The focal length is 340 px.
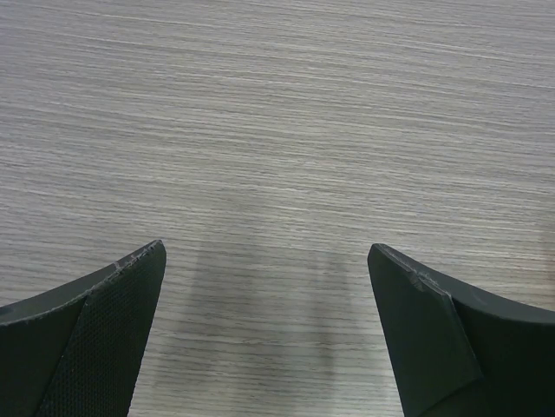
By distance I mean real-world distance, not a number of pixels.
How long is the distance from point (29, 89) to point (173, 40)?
0.340 feet

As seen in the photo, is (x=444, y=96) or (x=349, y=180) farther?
(x=444, y=96)

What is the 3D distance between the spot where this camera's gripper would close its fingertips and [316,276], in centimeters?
5.1

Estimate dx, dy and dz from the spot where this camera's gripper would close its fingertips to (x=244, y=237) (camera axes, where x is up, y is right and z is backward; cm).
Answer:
(0.3, -1.6, -4.7)

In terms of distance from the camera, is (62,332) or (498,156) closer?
(62,332)

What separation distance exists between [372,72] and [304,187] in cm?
11.0

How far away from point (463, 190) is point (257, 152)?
13.4 centimetres

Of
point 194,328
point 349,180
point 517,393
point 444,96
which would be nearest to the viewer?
point 517,393

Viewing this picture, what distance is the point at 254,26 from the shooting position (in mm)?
263

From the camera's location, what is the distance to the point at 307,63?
0.25m

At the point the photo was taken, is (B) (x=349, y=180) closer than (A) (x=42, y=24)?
Yes

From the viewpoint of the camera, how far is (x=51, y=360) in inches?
2.86

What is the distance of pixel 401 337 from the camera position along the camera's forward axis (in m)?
0.12

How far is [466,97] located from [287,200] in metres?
0.16

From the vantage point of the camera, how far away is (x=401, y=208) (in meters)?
0.21

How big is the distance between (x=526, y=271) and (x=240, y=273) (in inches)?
6.58

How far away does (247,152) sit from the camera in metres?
0.22

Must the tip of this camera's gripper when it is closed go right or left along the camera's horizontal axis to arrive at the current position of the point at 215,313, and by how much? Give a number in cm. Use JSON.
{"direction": "left", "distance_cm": 3.0}

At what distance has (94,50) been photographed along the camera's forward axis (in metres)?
0.24

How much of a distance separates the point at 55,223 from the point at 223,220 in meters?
0.10

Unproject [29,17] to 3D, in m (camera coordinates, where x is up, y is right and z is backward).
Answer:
(0.144, -0.187, -0.253)

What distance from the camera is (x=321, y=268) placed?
0.19 metres

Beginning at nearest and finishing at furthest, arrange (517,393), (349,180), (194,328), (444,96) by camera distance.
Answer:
(517,393)
(194,328)
(349,180)
(444,96)

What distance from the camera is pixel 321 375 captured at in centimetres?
17.0

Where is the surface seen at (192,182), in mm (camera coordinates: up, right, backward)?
(17, -52, -207)

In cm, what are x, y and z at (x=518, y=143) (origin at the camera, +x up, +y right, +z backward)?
(4.6, 16.6, -23.3)

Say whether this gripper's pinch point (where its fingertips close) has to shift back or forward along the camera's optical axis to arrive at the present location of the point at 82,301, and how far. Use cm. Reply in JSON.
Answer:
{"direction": "back", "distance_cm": 6.4}
